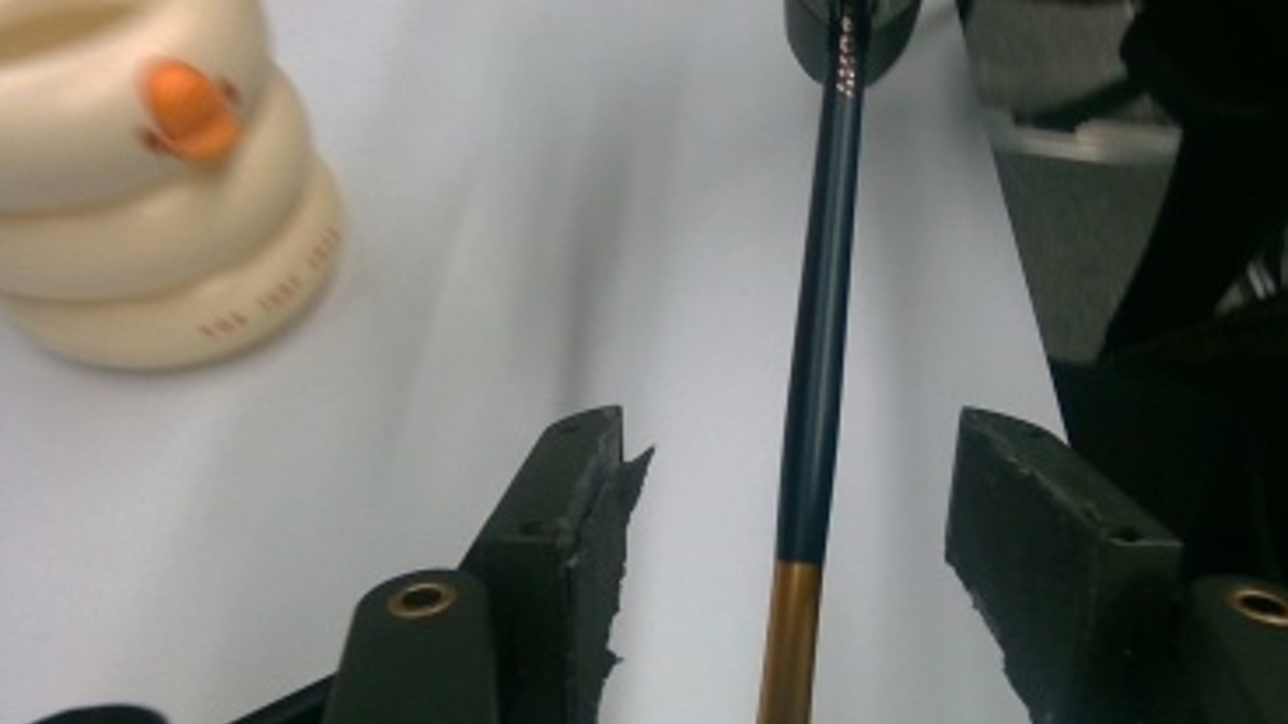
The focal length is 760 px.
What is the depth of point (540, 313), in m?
0.267
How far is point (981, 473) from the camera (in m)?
0.095
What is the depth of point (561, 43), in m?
0.341
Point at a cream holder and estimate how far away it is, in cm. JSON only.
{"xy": [89, 141], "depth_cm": 17.1}
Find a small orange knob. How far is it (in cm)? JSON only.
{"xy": [197, 124], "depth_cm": 18.1}
